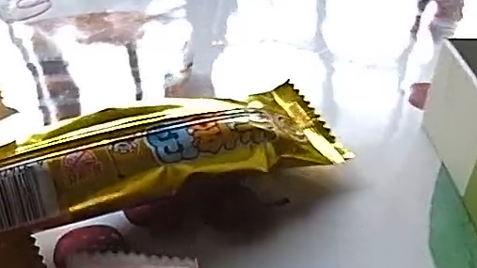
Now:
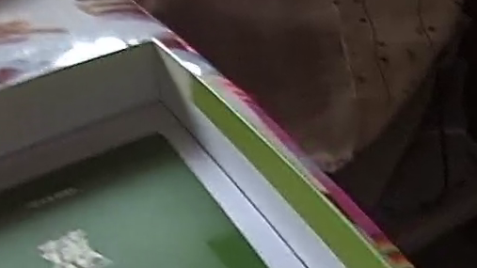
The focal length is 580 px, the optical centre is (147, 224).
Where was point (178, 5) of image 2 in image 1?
out of view
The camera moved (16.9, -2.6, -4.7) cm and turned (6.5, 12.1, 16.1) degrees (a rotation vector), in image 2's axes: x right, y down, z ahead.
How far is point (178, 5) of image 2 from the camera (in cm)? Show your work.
Same point in image 1: out of view, so can't triangulate
Depth ≈ 64.1 cm
